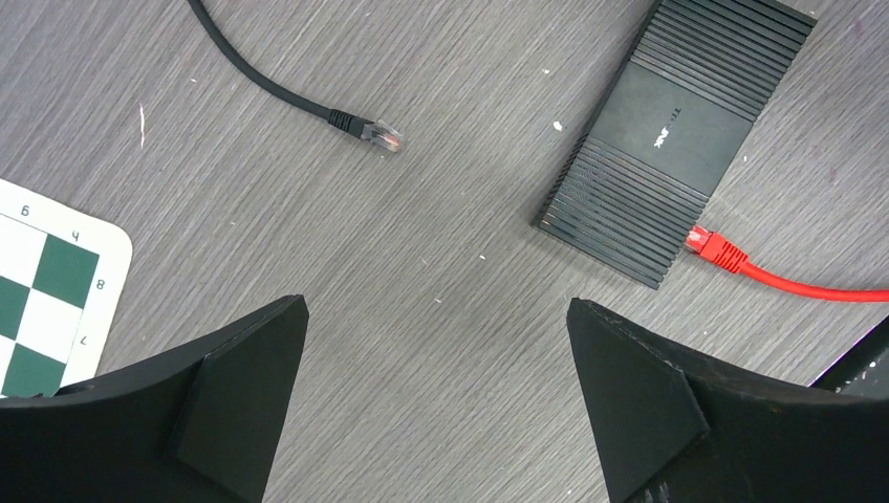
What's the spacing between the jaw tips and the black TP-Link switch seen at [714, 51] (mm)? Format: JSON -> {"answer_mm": 177}
